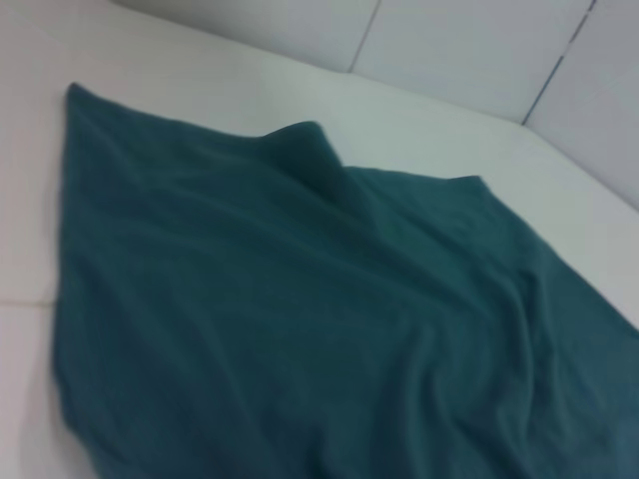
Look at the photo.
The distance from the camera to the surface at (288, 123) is 65 cm.
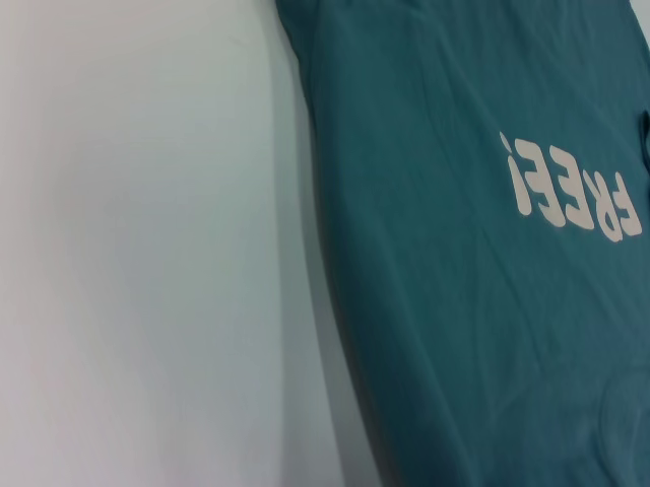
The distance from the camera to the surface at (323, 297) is 22 cm.
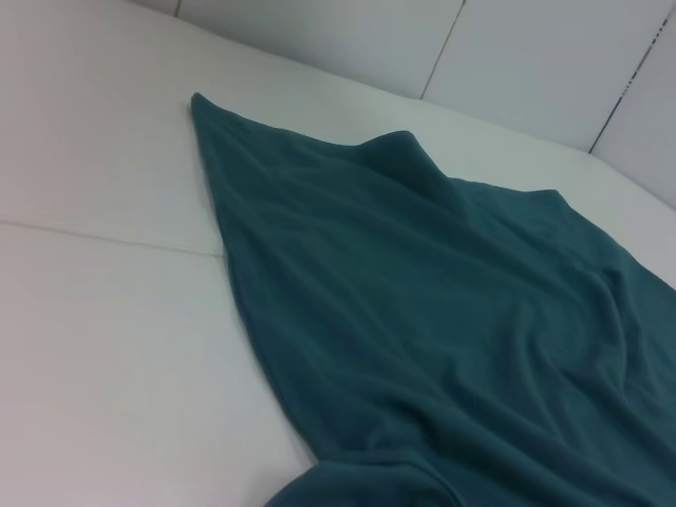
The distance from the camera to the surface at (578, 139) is 117 cm.
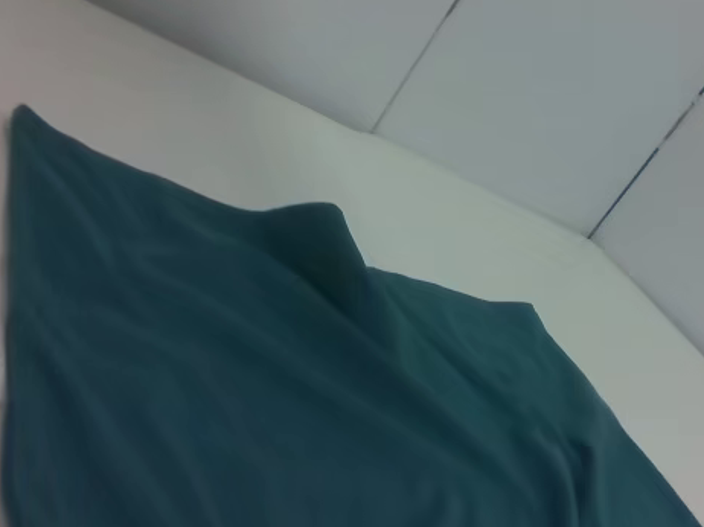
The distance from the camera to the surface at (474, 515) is 48 cm.
